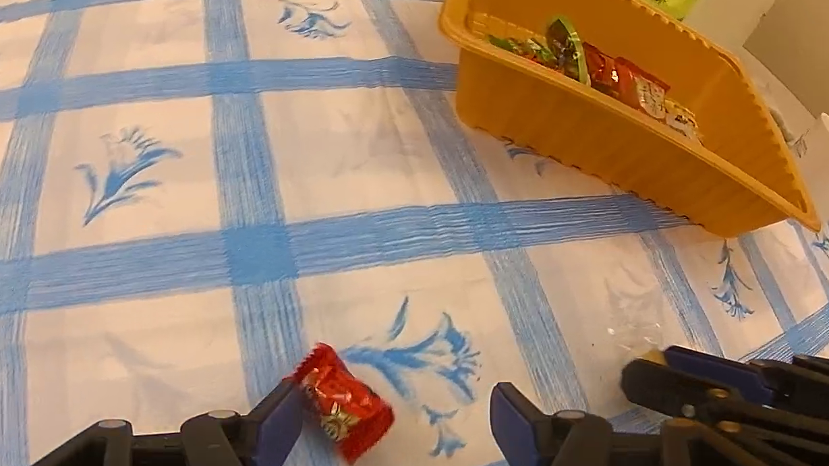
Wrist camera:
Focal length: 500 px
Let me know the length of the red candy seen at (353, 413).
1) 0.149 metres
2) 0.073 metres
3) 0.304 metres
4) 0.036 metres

4) 0.036 metres

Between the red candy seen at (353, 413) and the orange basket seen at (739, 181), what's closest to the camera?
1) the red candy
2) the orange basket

1) the red candy

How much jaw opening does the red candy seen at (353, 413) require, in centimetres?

1.8 centimetres

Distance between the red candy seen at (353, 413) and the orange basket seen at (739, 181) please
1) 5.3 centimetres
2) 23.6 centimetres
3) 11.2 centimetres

2) 23.6 centimetres

